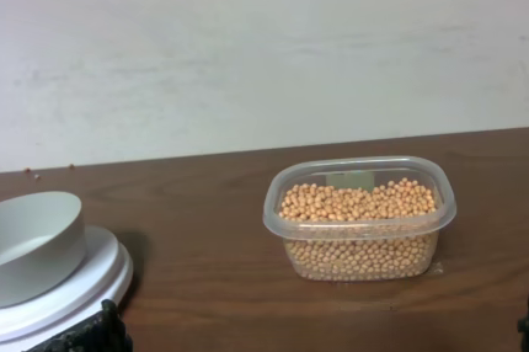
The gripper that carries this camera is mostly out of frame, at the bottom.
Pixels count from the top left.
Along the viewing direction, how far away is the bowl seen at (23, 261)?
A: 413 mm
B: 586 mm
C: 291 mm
C
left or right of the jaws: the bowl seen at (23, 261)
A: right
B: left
B
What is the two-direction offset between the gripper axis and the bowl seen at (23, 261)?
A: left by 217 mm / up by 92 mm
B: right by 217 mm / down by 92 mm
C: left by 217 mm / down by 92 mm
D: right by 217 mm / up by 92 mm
C
